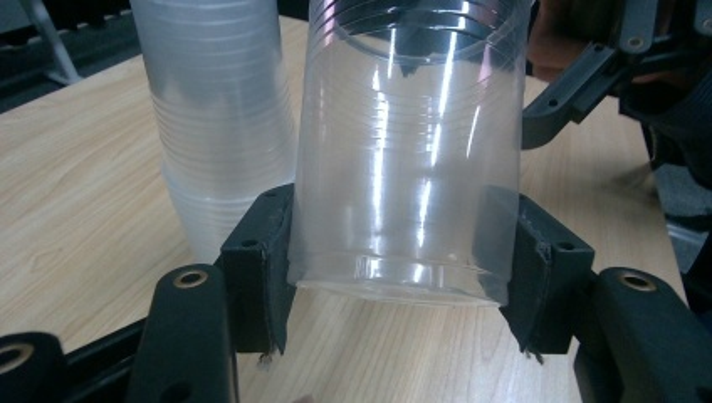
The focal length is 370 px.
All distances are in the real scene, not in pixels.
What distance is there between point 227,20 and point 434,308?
0.195m

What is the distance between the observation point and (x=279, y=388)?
19.3 centimetres

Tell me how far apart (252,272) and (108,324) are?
0.633ft

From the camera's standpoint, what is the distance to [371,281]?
75 millimetres

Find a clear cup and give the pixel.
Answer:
(412, 151)

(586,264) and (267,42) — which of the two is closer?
(586,264)

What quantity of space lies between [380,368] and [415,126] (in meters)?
0.168

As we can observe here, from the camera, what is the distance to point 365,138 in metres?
0.079

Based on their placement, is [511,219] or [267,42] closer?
[511,219]

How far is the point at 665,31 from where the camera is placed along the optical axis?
0.133m

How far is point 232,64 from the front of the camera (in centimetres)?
13.4

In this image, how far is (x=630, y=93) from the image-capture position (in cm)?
24.9

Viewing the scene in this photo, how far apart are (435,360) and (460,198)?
6.41 inches

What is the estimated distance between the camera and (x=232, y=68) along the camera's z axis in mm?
134

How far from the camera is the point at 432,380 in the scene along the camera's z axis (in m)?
0.202

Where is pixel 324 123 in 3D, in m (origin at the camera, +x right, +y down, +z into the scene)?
(-0.007, -0.018, 0.084)

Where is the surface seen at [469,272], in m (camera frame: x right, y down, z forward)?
(0.024, 0.015, 0.078)

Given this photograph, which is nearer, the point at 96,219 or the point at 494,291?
the point at 494,291
